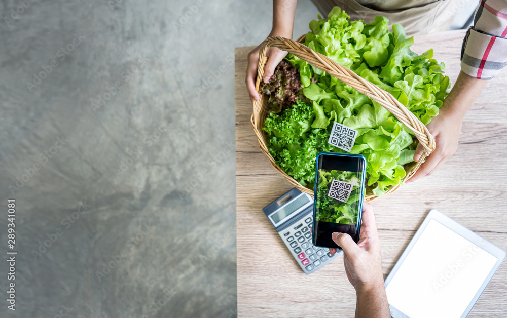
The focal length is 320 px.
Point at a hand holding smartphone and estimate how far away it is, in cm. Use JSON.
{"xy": [337, 197], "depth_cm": 58.9}
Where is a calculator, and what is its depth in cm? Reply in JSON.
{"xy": [298, 229], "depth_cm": 68.9}
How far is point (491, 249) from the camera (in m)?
0.65
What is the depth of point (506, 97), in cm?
67.7
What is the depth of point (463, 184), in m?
0.68
